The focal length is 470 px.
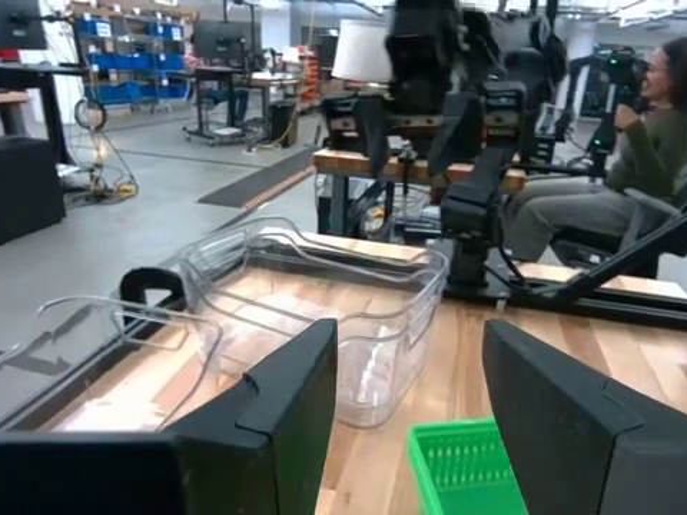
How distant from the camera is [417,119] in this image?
17.09 inches

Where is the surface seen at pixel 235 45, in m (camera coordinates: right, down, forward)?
(-1.123, -2.224, 4.930)

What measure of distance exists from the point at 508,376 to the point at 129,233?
3285 mm

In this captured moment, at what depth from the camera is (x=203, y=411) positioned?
2.54 inches

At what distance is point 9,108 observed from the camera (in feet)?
10.261

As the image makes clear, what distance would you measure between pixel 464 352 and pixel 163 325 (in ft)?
1.221

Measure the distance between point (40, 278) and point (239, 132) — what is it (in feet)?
10.118

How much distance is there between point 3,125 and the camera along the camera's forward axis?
3.145 m

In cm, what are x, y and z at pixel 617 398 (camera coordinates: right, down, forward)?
(4.0, 2.1, 6.5)

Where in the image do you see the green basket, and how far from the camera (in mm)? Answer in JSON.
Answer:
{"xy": [465, 465], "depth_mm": 346}

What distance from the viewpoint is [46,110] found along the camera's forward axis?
3471 mm

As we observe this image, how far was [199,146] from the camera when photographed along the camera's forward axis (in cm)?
533.6

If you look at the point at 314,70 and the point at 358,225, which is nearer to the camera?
the point at 358,225

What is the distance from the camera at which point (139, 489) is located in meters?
0.035

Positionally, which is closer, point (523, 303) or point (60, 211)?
point (523, 303)

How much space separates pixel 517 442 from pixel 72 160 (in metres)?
4.419

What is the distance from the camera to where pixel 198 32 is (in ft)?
15.976

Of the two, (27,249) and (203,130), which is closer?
(27,249)

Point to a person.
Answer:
(637, 150)
